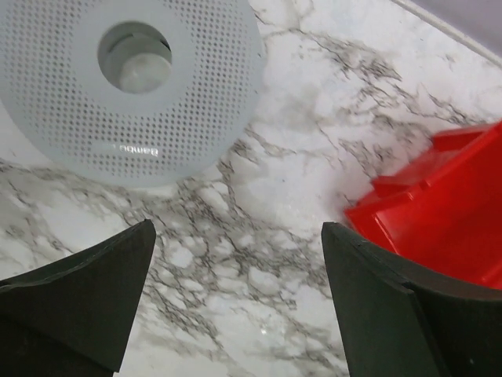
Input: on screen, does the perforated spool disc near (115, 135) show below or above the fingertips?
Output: Above.
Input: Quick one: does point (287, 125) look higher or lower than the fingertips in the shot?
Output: Higher.
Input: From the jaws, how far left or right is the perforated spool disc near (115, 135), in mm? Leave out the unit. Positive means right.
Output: -99
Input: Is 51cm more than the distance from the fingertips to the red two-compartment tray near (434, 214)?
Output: Yes.
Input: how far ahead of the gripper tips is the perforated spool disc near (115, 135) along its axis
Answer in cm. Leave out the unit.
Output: 10.2
